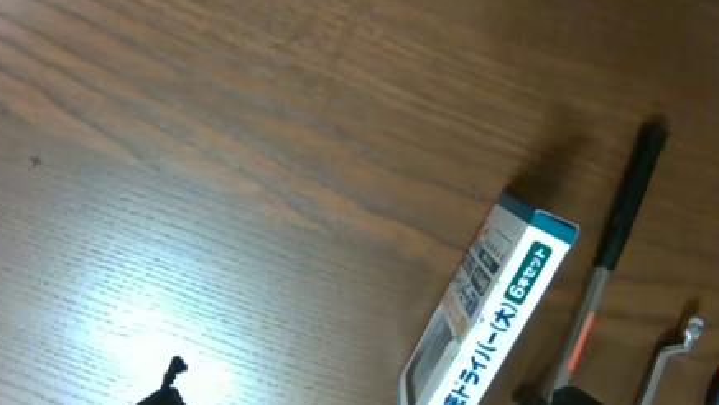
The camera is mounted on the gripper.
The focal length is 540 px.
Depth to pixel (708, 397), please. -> It's 0.319 m away.
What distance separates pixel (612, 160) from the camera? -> It's 0.297 m away.
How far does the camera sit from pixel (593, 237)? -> It's about 0.304 m away.
